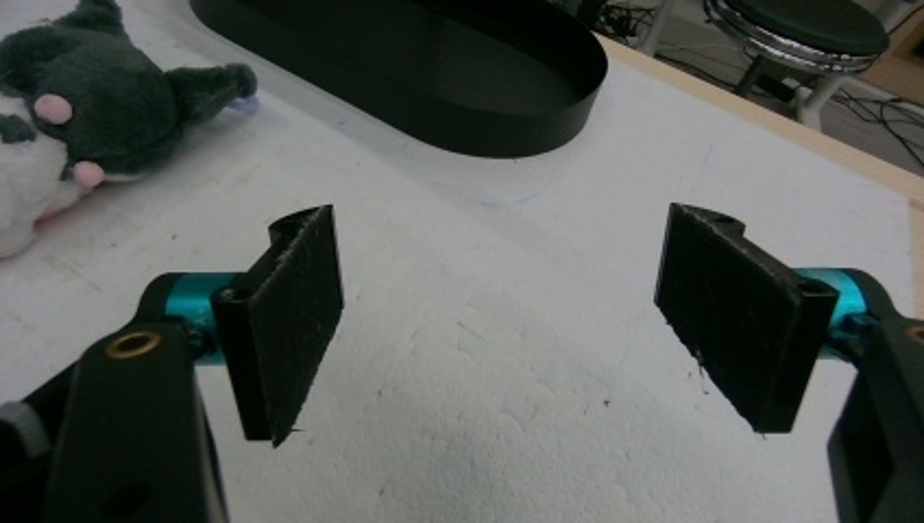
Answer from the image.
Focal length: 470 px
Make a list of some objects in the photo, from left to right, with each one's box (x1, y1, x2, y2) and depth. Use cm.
- gray plush toy: [0, 0, 257, 257]; 17.6 cm
- black oval tray: [190, 0, 608, 157]; 31.0 cm
- black round stool: [704, 0, 889, 120]; 77.1 cm

